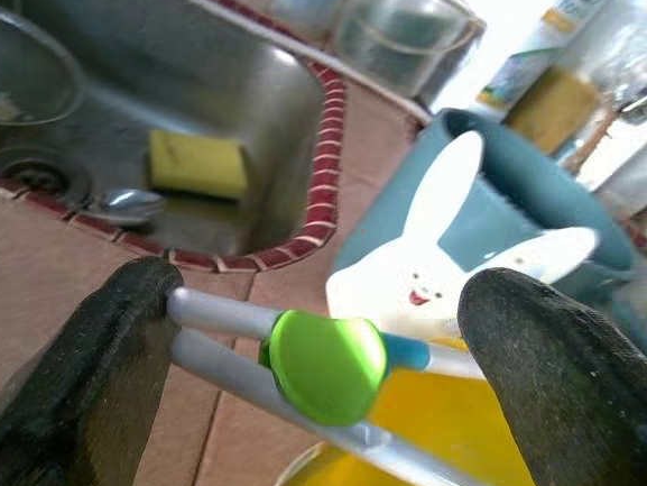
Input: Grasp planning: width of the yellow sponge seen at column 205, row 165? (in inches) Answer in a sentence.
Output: To grasp the yellow sponge seen at column 205, row 165, the gripper must open about 3.8 in.
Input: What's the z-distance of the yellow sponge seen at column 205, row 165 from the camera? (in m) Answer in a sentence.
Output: In camera coordinates, the yellow sponge seen at column 205, row 165 has a depth of 0.462 m.
